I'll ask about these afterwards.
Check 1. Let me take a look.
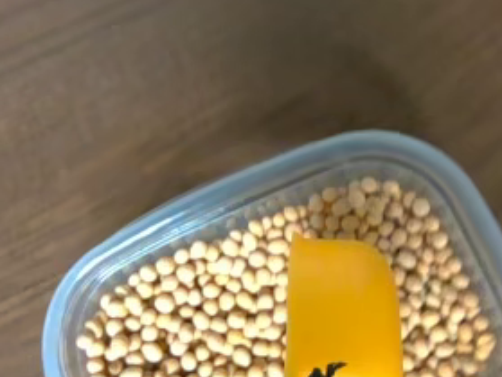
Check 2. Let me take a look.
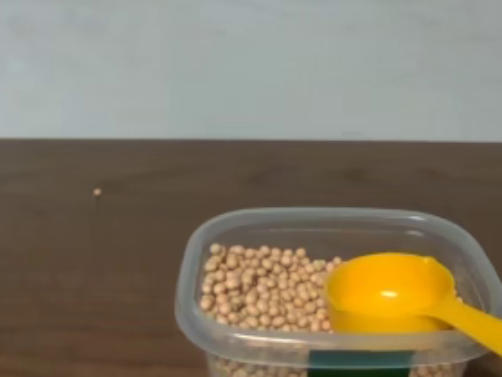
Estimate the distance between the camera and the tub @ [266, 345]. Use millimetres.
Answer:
248 millimetres
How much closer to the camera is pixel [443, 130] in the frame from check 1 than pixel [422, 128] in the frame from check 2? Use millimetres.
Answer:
345 millimetres
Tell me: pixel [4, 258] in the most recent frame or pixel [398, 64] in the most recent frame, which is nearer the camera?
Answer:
pixel [4, 258] in the most recent frame
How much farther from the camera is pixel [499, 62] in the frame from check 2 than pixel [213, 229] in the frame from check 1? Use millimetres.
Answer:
361 millimetres
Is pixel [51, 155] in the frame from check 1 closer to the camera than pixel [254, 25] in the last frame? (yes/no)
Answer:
yes
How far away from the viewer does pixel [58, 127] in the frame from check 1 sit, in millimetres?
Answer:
300 millimetres
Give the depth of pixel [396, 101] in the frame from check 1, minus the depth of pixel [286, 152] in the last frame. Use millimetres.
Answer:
-322 millimetres
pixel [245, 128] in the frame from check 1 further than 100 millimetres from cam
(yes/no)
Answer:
yes
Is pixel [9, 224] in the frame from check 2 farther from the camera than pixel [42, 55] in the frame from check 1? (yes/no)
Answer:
yes
